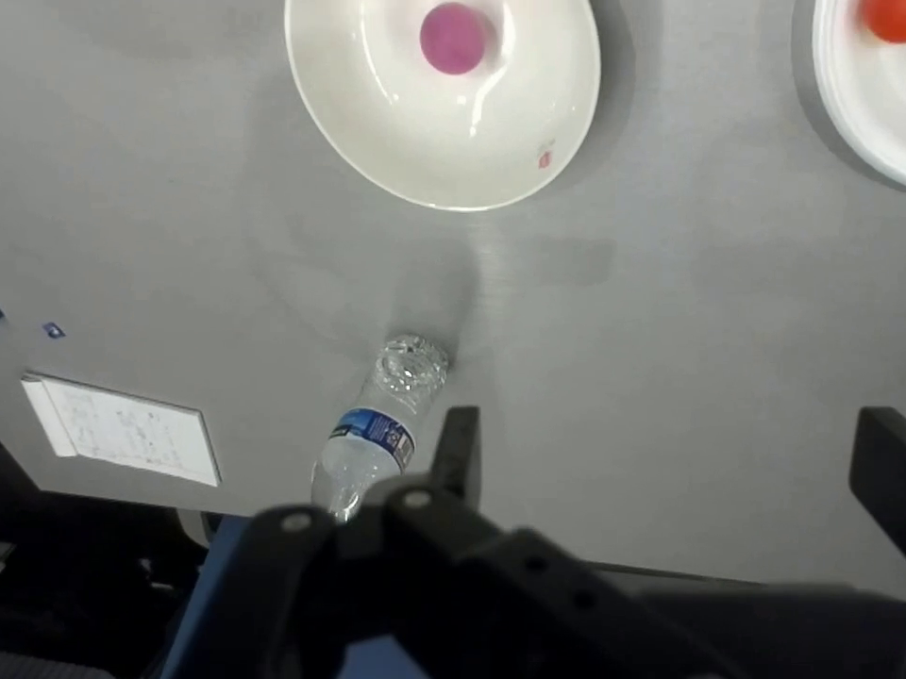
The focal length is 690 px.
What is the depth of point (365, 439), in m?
0.519
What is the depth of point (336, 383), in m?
0.679
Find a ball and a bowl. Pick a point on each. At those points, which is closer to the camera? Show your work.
Ball: pixel (451, 39), depth ~ 39.9 cm
Bowl: pixel (451, 156), depth ~ 44.7 cm
Compare the depths: 39.9 < 44.7
Closer to the camera: ball
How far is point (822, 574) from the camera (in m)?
0.720
